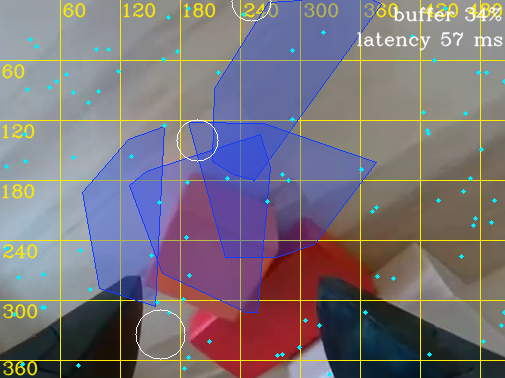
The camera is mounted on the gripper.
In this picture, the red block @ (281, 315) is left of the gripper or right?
right
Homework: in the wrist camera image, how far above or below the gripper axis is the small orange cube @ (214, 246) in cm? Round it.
1 up
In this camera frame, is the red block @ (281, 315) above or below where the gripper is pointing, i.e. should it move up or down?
down
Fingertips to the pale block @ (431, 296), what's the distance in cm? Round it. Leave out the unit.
6
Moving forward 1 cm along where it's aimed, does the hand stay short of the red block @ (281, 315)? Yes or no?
yes
